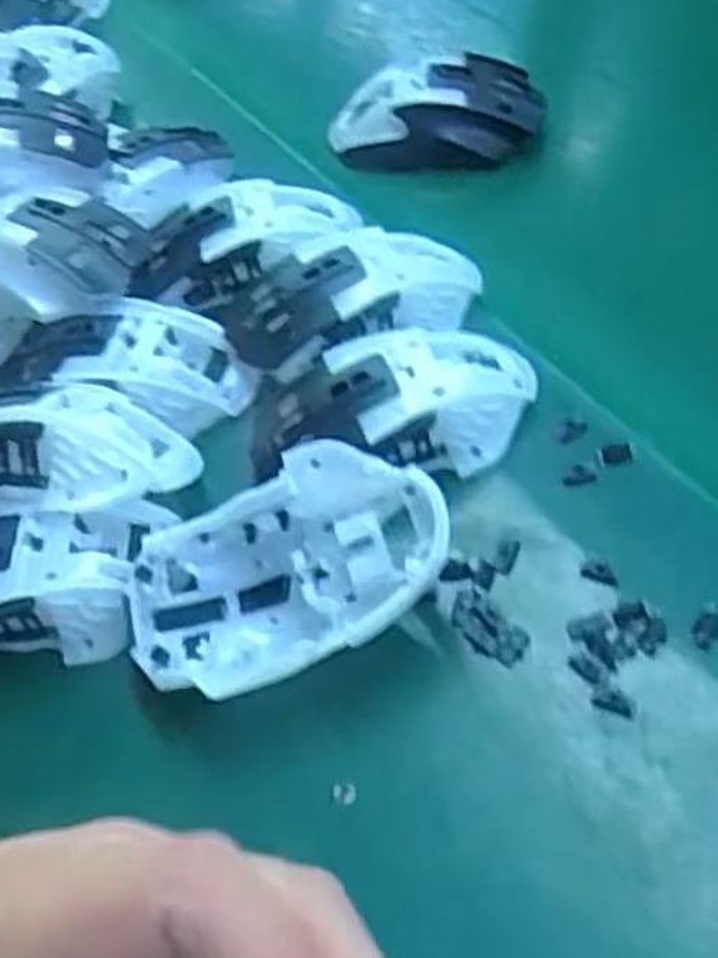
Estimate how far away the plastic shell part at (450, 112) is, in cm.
56.4
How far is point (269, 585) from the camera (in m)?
0.34
